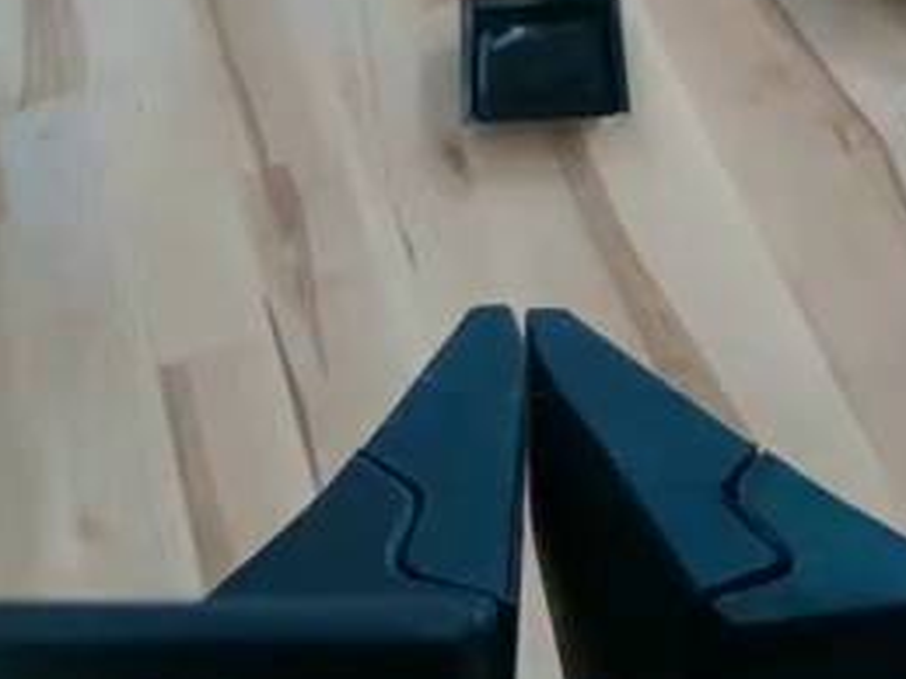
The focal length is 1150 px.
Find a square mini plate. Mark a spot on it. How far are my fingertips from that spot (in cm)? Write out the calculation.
Where the fingertips would meet: pixel (545, 372), depth ≈ 10.9 cm
Square mini plate: pixel (547, 40), depth ≈ 44.4 cm
Forward = object depth − fingertip depth = 44.4 − 10.9 = 33.5 cm
Right of the fingertips ≈ 3.3 cm
Down from the fingertips ≈ -7.2 cm
Straight-line distance = √(forward² + right² + down²) = √(33.5² + 3.3² + (-7.2)²) = 34.4 cm
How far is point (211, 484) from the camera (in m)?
0.39
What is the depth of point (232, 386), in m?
0.40
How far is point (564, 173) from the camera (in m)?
0.43
